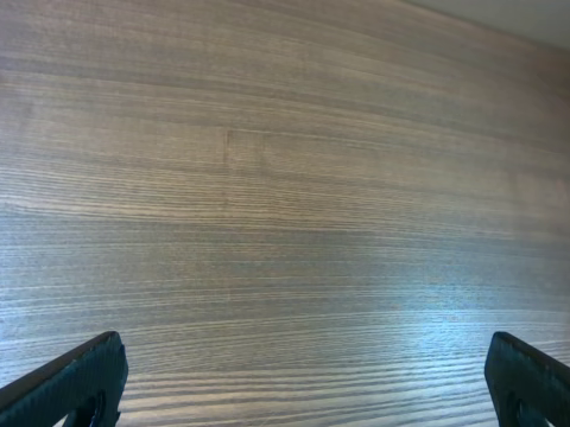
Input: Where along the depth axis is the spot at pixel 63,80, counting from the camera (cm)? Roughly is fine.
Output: approximately 35 centimetres
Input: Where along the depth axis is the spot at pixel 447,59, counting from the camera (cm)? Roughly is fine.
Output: approximately 55 centimetres
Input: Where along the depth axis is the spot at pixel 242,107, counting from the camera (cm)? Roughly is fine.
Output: approximately 40 centimetres
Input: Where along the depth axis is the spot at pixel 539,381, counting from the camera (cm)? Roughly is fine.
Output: approximately 7 centimetres
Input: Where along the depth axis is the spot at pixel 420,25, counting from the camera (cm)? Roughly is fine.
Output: approximately 56 centimetres
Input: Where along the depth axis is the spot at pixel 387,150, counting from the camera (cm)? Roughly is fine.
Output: approximately 44 centimetres
